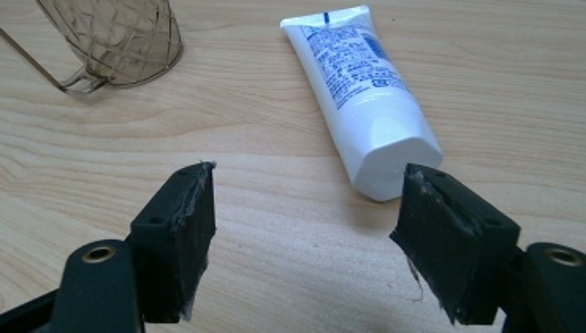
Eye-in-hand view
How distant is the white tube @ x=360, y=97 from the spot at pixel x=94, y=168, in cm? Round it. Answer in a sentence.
Measured in 3D, the distance from the spot at pixel x=94, y=168 to the white tube @ x=360, y=97 is 15cm.
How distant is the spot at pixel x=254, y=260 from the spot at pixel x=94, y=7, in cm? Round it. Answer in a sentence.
Measured in 3D, the distance from the spot at pixel x=94, y=7 to the spot at pixel x=254, y=260 is 17cm.
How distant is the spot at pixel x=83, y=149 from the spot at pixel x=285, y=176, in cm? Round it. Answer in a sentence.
Measured in 3D, the distance from the spot at pixel x=285, y=176 to the spot at pixel x=83, y=149 is 13cm.
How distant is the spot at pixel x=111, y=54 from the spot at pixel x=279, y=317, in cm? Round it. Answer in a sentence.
Measured in 3D, the distance from the spot at pixel x=279, y=317 to the spot at pixel x=111, y=54 is 19cm.
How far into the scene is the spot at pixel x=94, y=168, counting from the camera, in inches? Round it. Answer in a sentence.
From the viewpoint of this photo, the spot at pixel x=94, y=168 is 8in away.
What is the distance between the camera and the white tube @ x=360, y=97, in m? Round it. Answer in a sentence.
Measured from the camera, the white tube @ x=360, y=97 is 0.14m away.
